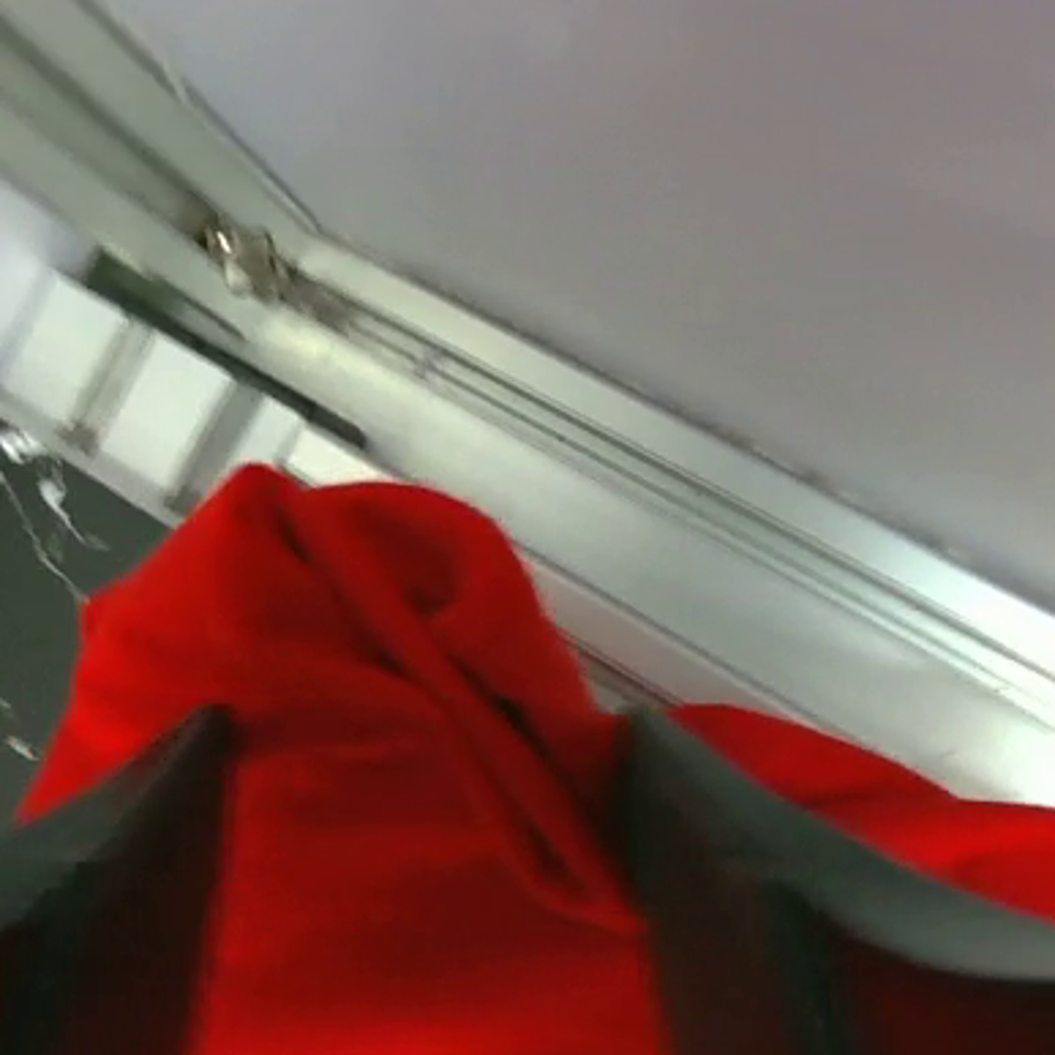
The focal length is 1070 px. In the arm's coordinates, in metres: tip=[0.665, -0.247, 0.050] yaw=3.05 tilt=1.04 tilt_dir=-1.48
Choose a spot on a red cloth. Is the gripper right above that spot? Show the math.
Red cloth: pixel (434, 1048)
Where the gripper would land: (423, 734)
Offset right in the image: about 0.002 m
Offset up in the image: about -0.042 m
Image right, in the arm's axes = (cos(yaw), sin(yaw)) = (cos(3.05), sin(3.05)) = (-0.996, 0.091)
Image up, in the arm's axes = (-sin(yaw), cos(yaw)) = (-0.091, -0.996)
Move = offset right * image right + offset up * image up = 0.002 * (-0.996, 0.091) + (-0.042) * (-0.091, -0.996) = (0.002, 0.042) m
Target = tip + move = (0.665, -0.247) + (0.002, 0.042) = (0.667, -0.205) m
Distance to move = sqrt(0.002^2 + 0.042^2) = 0.042 m
Lined up (within 0.02 m)? 0.042 >= 0.02, so no
